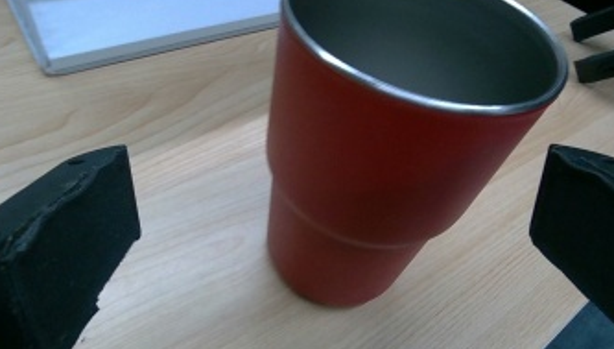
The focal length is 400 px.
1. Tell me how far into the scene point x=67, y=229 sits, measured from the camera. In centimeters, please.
roughly 7 centimeters
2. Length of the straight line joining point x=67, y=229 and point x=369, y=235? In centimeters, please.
roughly 9 centimeters
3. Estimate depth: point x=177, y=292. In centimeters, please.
roughly 19 centimeters
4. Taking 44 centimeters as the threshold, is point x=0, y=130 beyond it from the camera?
no
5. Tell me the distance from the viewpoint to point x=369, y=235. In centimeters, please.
roughly 14 centimeters
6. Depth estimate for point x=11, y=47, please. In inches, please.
roughly 11 inches
